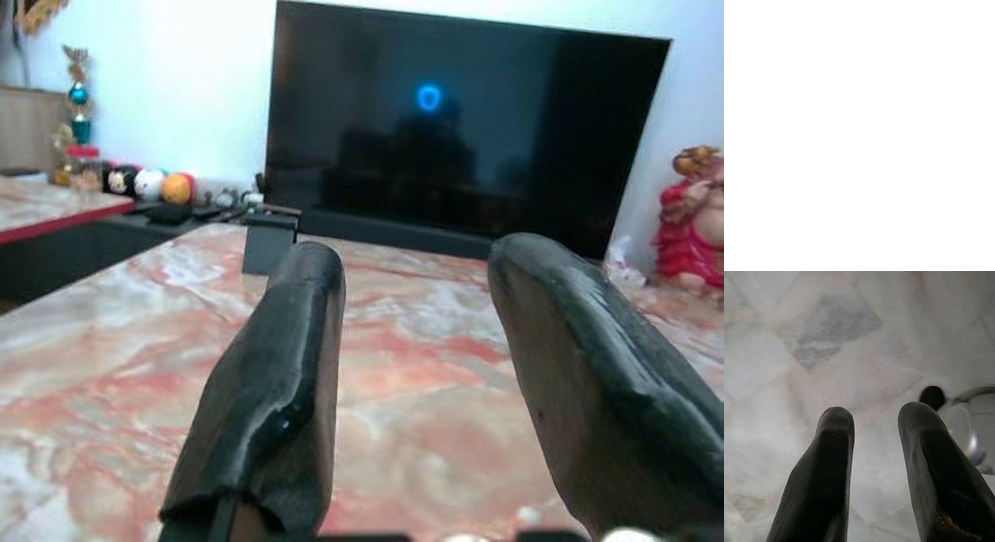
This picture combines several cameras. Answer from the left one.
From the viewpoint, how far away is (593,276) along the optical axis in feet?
0.242

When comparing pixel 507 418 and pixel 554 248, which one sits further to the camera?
pixel 507 418

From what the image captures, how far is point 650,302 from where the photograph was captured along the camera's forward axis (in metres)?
0.716

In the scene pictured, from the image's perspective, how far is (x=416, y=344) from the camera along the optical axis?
1.557 feet

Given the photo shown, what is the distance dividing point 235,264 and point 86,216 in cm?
39.8

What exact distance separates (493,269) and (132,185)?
1796 millimetres

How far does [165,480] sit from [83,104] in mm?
1812

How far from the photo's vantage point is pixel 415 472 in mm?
298

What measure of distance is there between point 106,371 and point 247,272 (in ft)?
0.879

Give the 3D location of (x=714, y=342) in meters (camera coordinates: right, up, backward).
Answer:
(0.460, -0.104, -0.583)

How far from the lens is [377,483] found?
0.285m

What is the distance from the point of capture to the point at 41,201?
870 millimetres

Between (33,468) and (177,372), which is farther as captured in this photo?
(177,372)

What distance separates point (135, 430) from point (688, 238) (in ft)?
4.705

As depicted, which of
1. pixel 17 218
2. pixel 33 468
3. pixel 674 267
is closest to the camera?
pixel 33 468

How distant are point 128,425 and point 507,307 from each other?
0.307 m

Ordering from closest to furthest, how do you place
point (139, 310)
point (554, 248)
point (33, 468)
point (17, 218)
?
1. point (554, 248)
2. point (33, 468)
3. point (139, 310)
4. point (17, 218)

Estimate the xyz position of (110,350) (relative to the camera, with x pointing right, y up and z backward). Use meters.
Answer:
(-0.222, -0.078, -0.401)

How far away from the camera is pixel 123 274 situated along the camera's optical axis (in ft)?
1.858

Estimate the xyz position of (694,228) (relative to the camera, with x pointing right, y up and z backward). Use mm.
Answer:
(921, 91, -1240)

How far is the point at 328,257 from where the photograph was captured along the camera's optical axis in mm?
91

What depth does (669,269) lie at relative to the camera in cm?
128.2

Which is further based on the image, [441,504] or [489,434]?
[489,434]
